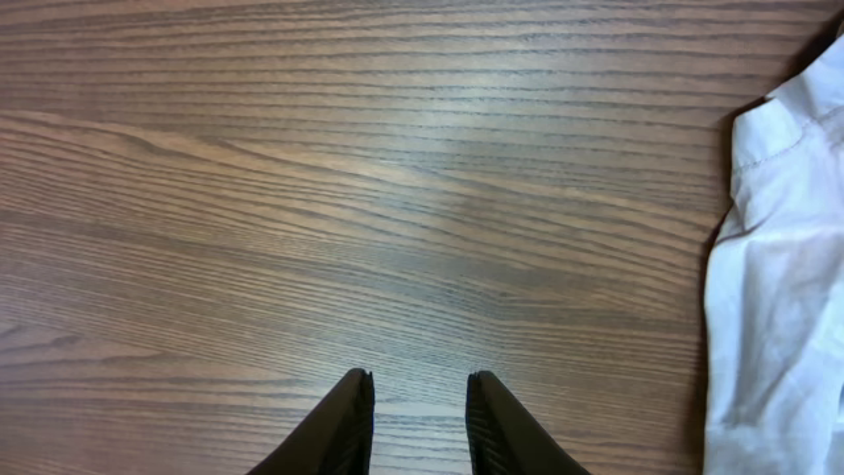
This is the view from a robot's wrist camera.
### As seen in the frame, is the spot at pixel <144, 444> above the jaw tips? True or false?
false

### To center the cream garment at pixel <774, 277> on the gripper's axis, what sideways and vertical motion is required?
right by 7.8 inches; down by 1.9 inches

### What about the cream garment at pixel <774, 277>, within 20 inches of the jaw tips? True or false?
true

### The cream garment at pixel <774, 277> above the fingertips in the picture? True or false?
true

